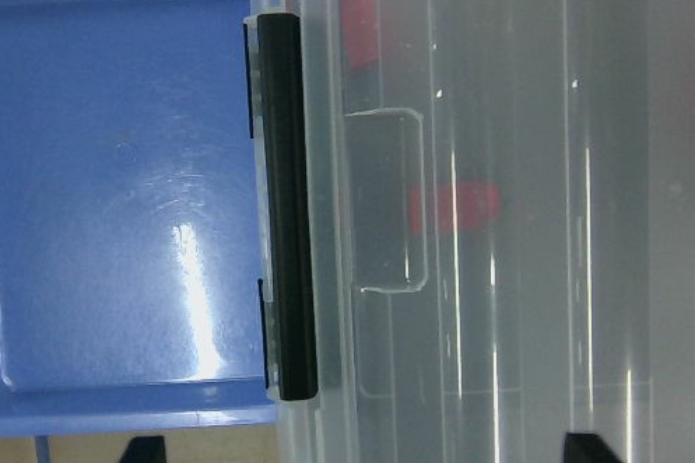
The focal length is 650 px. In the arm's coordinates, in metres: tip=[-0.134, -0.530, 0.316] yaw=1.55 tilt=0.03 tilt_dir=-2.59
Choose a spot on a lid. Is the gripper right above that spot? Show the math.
Lid: at (88, 171)
Going straight down, the gripper lands at: (343, 253)
Gap right in the picture ≈ -0.183 m
Gap up in the picture ≈ 0.061 m
Picture right, in the arm's axes = (cos(yaw), sin(yaw)) = (cos(1.55), sin(1.55)) = (0.021, 1.000)
Picture up, in the arm's axes = (-sin(yaw), cos(yaw)) = (-1.000, 0.021)
Move = gap right × picture right + gap up × picture up = -0.183 × (0.021, 1.000) + 0.061 × (-1.000, 0.021) = (-0.065, -0.182) m
Goal = tip + move = (-0.134, -0.530) + (-0.065, -0.182) = (-0.199, -0.712) m
Distance to move = √((-0.065)² + (-0.182)²) = 0.193 m
Lined up (within 0.02 m)? 0.193 ≥ 0.02, so no
